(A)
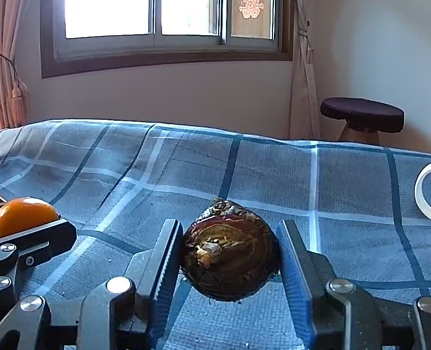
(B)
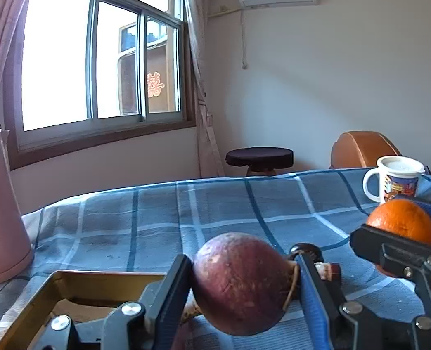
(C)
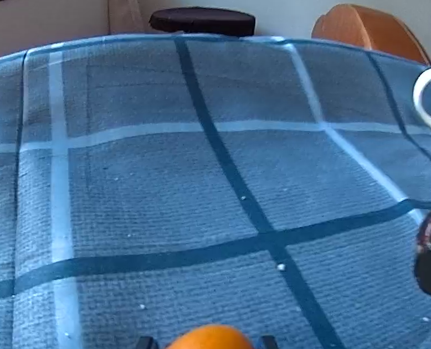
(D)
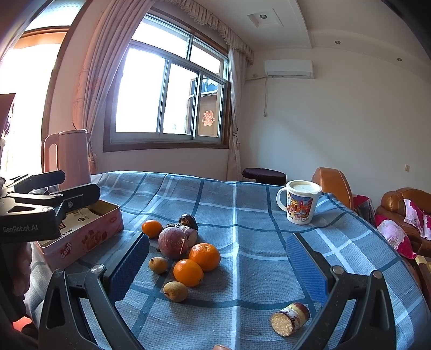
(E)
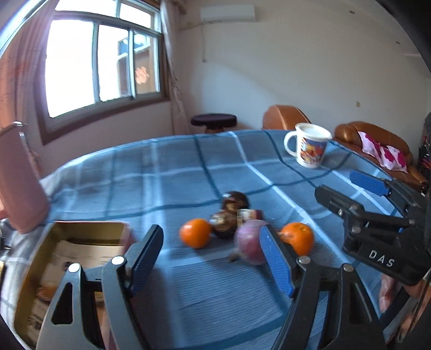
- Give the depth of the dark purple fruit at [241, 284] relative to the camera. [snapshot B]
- 9.2 centimetres or so.
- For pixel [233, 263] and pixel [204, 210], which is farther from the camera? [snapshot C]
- Pixel [204, 210] sits farther back.
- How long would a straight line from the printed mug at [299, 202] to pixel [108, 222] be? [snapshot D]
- Just about 42.1 centimetres.
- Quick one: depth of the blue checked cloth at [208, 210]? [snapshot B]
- It's roughly 41.8 centimetres from the lens.
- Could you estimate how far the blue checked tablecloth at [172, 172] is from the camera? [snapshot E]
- The blue checked tablecloth at [172, 172] sits about 33.6 centimetres away.
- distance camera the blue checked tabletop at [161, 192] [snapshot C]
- It's roughly 19.1 centimetres from the lens.
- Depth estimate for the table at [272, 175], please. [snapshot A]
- About 35.6 centimetres.
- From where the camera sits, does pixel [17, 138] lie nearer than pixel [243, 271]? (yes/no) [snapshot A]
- no
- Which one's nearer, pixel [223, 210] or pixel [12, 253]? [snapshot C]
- Should be pixel [12, 253].
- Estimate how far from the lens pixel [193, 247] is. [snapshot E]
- Roughly 18.6 centimetres from the viewpoint.
